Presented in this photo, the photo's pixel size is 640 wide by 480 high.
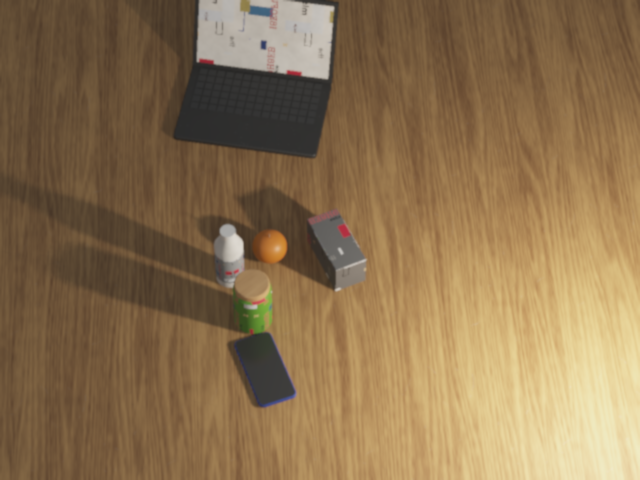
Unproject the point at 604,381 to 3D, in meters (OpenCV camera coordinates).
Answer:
(0.539, 0.268, 3.489)

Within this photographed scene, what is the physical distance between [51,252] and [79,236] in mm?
66

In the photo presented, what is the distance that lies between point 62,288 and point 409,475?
785 mm

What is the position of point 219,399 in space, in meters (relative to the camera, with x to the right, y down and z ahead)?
(-0.189, 0.300, 3.462)

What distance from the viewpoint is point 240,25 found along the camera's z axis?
3.869 m

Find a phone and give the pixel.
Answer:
(265, 369)

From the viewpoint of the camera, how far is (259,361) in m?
3.502

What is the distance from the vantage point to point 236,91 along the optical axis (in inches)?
153.10

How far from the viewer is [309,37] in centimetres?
385.8

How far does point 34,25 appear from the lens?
4013 mm

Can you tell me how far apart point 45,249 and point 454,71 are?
0.958 metres

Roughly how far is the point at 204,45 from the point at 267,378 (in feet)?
2.658

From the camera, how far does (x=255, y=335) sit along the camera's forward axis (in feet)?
11.603

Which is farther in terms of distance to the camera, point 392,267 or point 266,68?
point 266,68

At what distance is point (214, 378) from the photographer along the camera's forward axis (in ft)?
11.447

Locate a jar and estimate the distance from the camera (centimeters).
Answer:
[252, 301], 345.6 centimeters

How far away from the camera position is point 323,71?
3.893m

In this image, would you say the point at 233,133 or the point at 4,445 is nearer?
the point at 4,445

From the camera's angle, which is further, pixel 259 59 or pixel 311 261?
pixel 259 59
